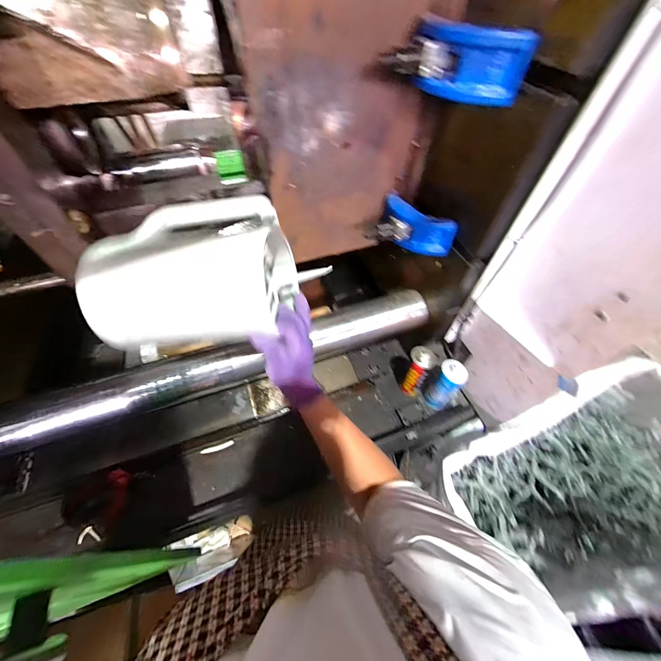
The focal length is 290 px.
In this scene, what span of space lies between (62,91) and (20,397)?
2.425ft

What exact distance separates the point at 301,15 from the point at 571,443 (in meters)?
1.18

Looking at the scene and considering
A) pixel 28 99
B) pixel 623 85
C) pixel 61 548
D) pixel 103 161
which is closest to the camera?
pixel 623 85

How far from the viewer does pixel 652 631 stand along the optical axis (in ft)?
2.08

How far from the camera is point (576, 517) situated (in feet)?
2.38

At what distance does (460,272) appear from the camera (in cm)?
64.9

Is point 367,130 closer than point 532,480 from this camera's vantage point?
Yes

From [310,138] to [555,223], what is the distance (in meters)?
0.49

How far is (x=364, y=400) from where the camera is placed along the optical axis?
908mm

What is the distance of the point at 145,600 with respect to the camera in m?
0.84

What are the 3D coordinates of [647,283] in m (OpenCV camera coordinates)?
(0.456, -0.068, 0.413)

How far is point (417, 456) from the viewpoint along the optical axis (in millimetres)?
941

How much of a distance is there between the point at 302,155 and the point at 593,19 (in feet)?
1.39

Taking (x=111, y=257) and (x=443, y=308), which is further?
(x=443, y=308)

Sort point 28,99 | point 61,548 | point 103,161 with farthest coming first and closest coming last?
1. point 103,161
2. point 61,548
3. point 28,99

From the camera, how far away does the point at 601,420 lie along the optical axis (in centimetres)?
89.8

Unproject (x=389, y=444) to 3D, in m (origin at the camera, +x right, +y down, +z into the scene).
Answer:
(0.159, 0.306, 0.768)

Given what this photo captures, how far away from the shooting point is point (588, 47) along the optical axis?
1.171ft

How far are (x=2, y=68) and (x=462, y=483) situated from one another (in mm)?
1191

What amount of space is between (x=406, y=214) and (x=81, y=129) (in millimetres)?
741

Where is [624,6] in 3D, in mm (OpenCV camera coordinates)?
(332, -367, 324)

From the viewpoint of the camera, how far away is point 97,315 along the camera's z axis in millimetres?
400

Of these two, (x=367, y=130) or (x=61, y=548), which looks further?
(x=61, y=548)
